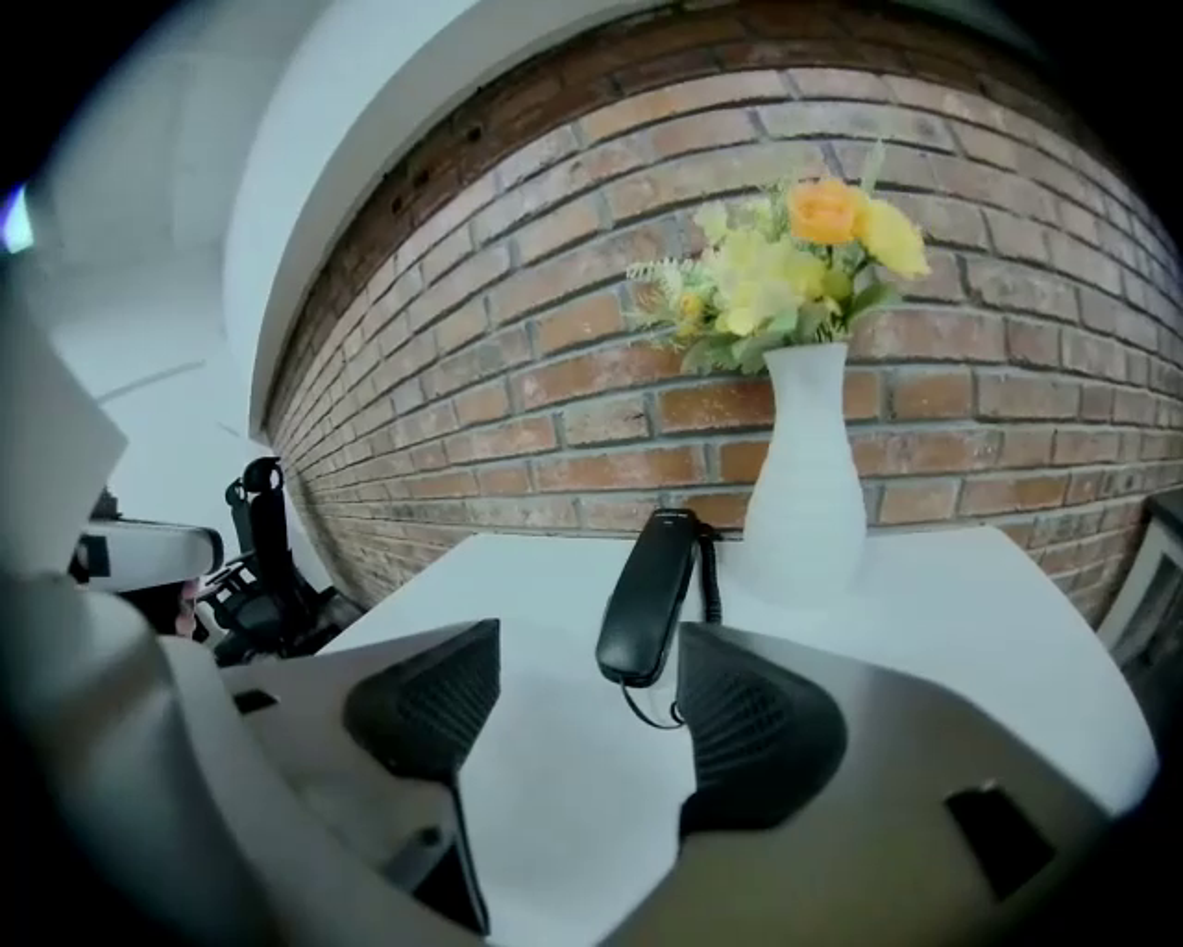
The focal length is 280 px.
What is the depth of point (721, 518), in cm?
30.2
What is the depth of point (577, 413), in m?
0.33
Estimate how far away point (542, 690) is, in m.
0.19
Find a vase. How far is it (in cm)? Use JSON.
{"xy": [799, 553], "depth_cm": 17.8}
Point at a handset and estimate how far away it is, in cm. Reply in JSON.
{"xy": [651, 587], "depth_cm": 20.4}
